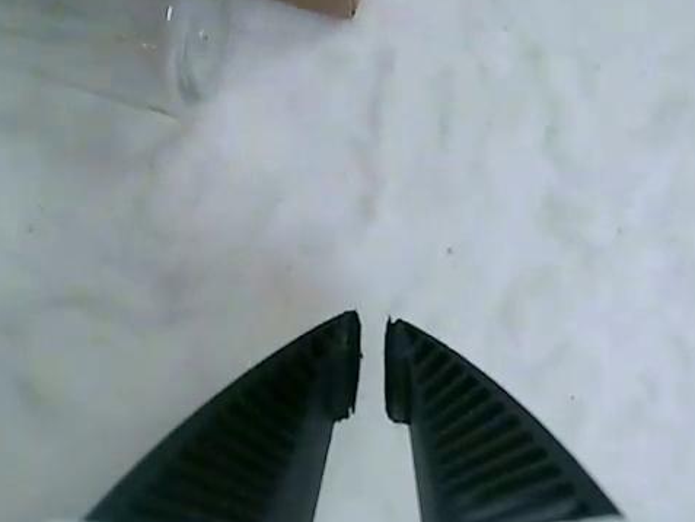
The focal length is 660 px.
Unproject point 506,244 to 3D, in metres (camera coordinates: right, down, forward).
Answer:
(0.044, -0.005, 0.179)

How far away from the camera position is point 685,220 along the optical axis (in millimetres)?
180

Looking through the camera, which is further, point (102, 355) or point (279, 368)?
point (102, 355)

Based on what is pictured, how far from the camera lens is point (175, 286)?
0.18 m

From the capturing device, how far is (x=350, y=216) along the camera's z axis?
18.0 centimetres

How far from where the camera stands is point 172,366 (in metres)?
0.17

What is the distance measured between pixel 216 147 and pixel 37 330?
0.06m

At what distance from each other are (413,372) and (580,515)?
4.4cm

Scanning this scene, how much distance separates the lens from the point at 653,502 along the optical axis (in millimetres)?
163

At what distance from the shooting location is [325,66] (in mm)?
186

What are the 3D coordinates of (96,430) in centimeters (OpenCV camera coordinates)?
(-6.0, 4.1, 16.4)

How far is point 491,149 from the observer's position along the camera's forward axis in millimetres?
182

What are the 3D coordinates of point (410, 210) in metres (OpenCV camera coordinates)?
(0.017, -0.014, 0.180)

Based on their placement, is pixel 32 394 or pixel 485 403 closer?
pixel 485 403

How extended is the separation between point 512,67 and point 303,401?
0.394 feet

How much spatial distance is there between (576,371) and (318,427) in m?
0.09

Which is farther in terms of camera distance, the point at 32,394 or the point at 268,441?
the point at 32,394

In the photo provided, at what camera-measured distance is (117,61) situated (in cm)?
18.6

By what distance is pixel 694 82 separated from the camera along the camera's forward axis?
186 millimetres

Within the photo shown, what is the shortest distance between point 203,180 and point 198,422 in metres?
0.09

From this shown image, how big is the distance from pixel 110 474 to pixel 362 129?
4.25 inches
